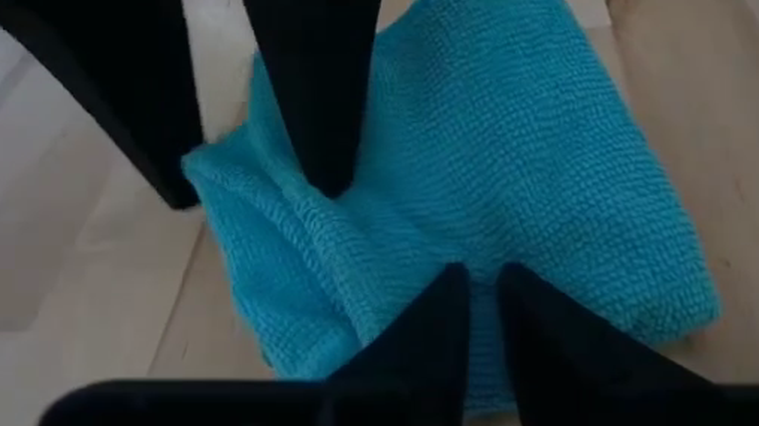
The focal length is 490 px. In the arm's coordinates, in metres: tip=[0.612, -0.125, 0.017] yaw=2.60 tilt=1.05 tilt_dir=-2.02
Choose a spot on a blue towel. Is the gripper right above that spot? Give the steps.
Blue towel: at (475, 172)
Spot straight below the gripper: (496, 308)
Gap right in the picture ~ -0.002 m
Gap up in the picture ~ 0.028 m
Picture right, in the arm's axes = (cos(yaw), sin(yaw)) = (cos(2.60), sin(2.60)) = (-0.857, 0.516)
Picture up, in the arm's axes = (-sin(yaw), cos(yaw)) = (-0.516, -0.857)
Move = gap right * picture right + gap up * picture up = -0.002 * (-0.857, 0.516) + 0.028 * (-0.516, -0.857) = (-0.013, -0.025) m
Goal = tip + move = (0.612, -0.125) + (-0.013, -0.025) = (0.599, -0.150) m
Length of the move = sqrt((-0.013)**2 + (-0.025)**2) = 0.028 m
Lined up (within 0.02 m)? 0.028 >= 0.02, so no
